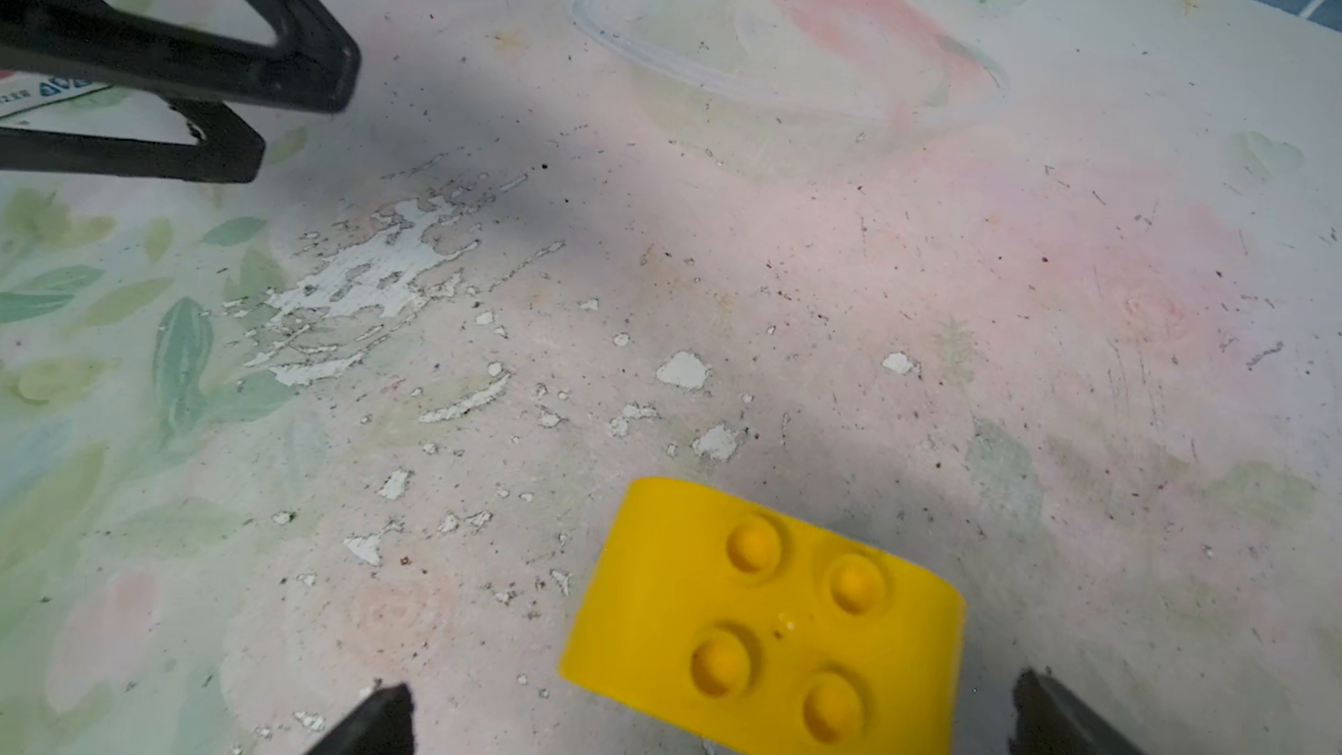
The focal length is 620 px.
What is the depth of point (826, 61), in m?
0.391
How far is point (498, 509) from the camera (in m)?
0.250
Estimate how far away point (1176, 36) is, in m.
0.426
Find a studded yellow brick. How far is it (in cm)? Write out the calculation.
Location: (755, 627)
Edges: (597, 568), (952, 709)
Size in the image = √((952 - 597)² + (709 - 568)²) = 382 px
Real size ≈ 5.7 cm
Depth = focal length · real size / size in the image = 620 · 5.7 / 382 = 9.3 cm
